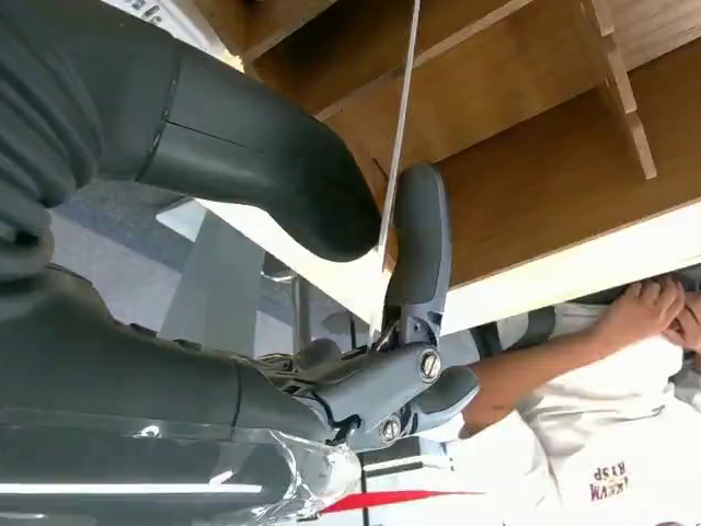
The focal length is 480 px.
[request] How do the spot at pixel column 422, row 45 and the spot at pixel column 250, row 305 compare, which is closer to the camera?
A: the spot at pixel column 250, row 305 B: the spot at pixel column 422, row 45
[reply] B: the spot at pixel column 422, row 45
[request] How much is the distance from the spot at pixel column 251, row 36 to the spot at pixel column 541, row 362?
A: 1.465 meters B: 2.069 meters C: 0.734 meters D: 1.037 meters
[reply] C: 0.734 meters
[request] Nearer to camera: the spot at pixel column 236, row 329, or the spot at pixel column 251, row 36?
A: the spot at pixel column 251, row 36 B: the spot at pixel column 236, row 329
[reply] A: the spot at pixel column 251, row 36
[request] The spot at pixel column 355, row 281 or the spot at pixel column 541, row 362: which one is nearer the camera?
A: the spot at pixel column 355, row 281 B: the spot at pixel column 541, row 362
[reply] A: the spot at pixel column 355, row 281
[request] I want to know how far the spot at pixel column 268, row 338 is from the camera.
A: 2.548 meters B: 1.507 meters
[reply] A: 2.548 meters
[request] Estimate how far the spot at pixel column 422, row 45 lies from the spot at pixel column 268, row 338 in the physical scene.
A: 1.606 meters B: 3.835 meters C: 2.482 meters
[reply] C: 2.482 meters
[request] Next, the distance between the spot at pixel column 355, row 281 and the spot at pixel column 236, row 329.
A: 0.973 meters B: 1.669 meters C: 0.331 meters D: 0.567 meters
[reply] A: 0.973 meters
